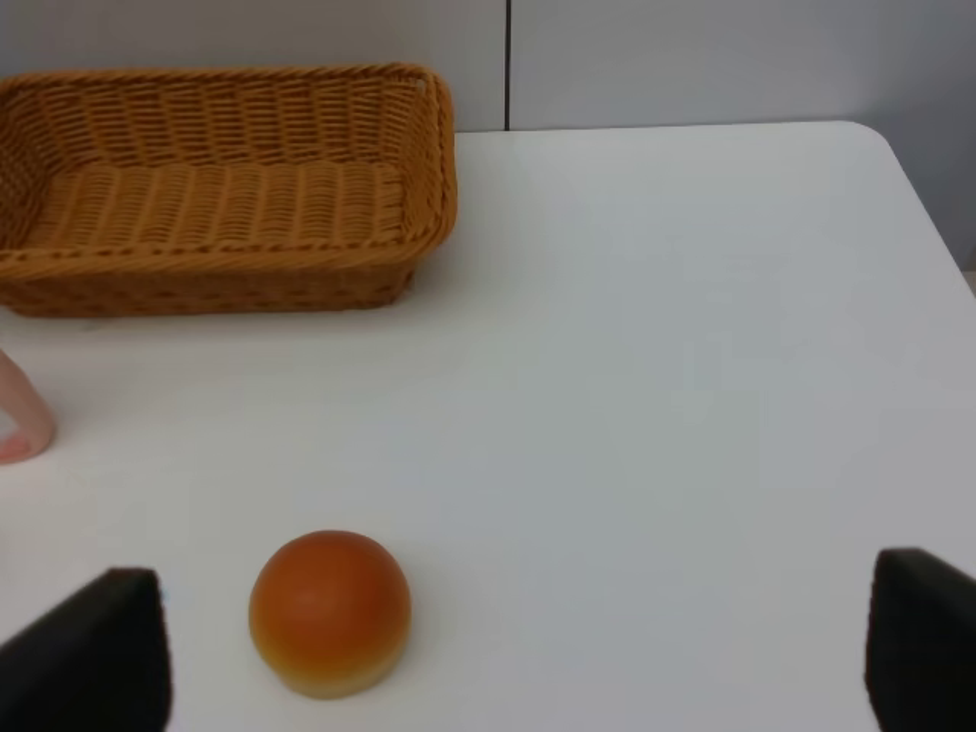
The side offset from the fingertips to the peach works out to 6.5cm left.
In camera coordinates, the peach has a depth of 36.5cm.
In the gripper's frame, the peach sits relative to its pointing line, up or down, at 15.3cm down.
